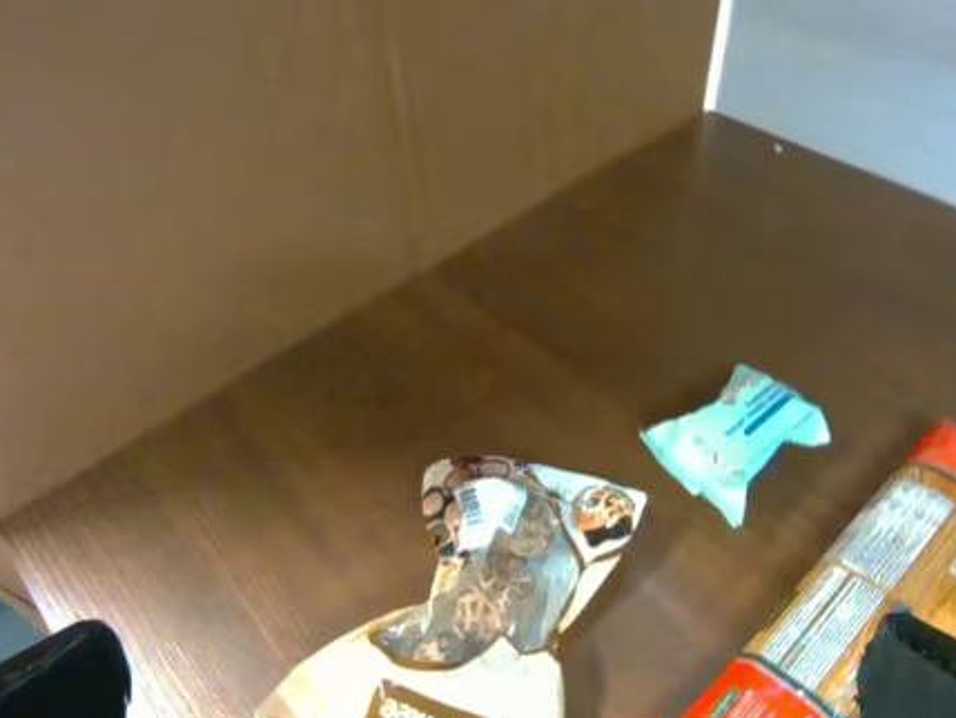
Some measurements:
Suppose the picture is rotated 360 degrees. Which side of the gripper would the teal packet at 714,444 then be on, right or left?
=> Right
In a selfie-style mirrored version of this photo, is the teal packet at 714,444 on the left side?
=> Yes
